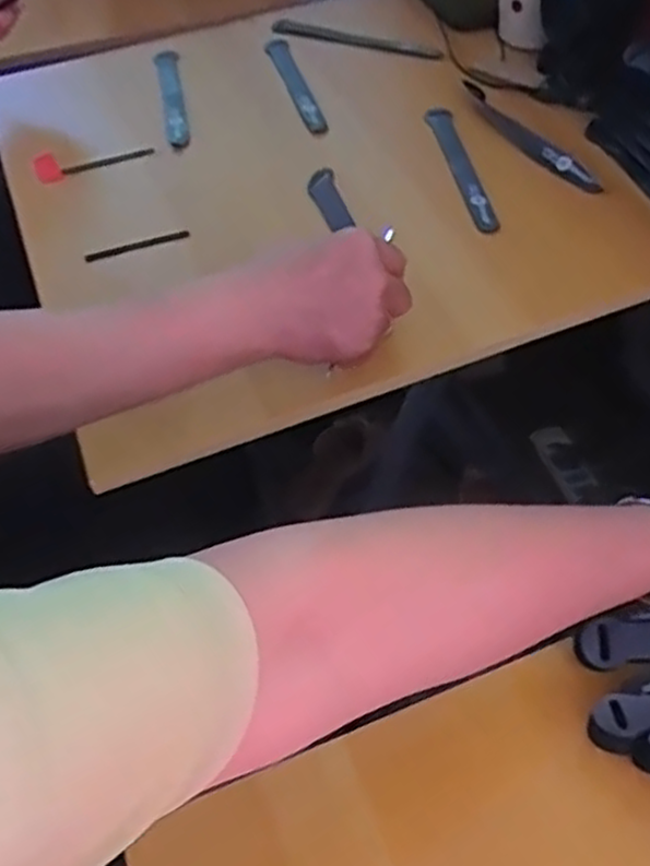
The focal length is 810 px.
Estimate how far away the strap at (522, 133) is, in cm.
73.7
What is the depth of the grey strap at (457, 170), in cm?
70.2
